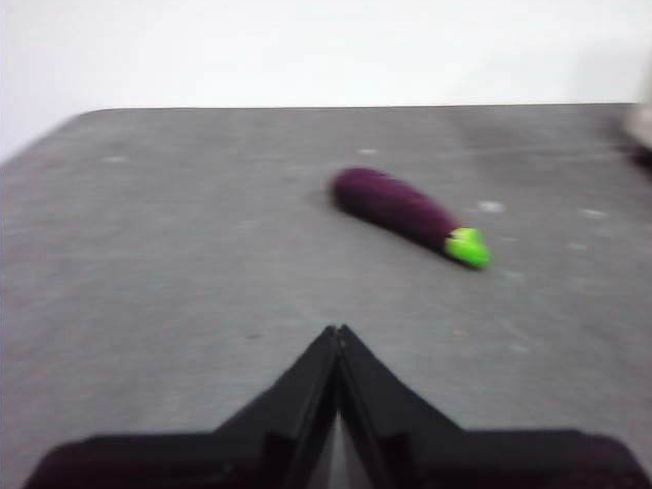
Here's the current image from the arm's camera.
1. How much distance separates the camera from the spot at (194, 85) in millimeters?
731mm.
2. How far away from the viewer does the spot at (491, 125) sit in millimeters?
656mm.
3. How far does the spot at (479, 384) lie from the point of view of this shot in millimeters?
272mm.
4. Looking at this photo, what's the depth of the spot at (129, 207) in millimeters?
466mm.
